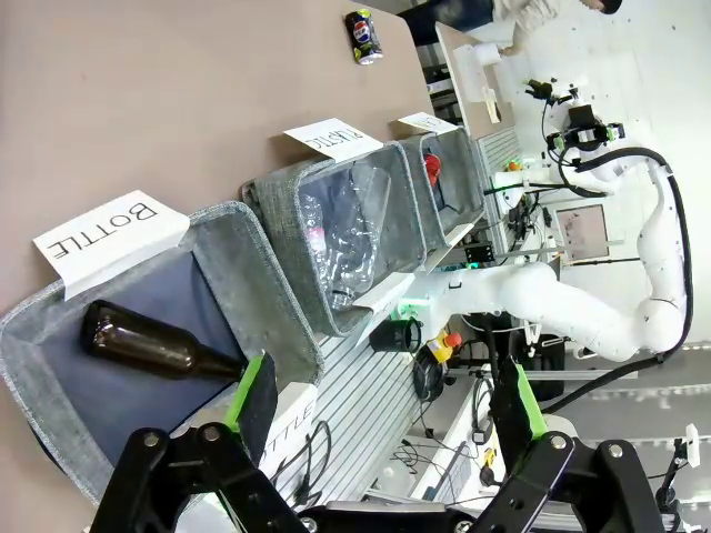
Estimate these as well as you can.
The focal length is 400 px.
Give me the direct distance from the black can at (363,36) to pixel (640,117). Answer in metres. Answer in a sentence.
The distance from the black can at (363,36) to pixel (640,117) is 3.092 m.
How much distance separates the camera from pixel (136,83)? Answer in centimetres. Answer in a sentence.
The distance between the lens and pixel (136,83) is 38.5 cm.
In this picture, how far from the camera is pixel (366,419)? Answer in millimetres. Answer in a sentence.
Looking through the camera, pixel (366,419) is about 966 mm away.
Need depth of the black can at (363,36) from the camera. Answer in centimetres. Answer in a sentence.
Seen from the camera, the black can at (363,36) lies at a depth of 75.0 cm.
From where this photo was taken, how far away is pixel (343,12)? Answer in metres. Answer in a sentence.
From the lens, pixel (343,12) is about 0.760 m away.
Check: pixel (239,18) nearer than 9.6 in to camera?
No.
